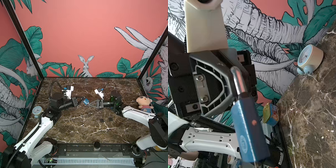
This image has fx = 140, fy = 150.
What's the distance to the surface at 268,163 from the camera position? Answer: Roughly 16.9 inches from the viewpoint.
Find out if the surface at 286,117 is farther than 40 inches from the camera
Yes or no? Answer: no
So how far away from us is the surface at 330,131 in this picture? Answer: Depth: 13.0 inches.
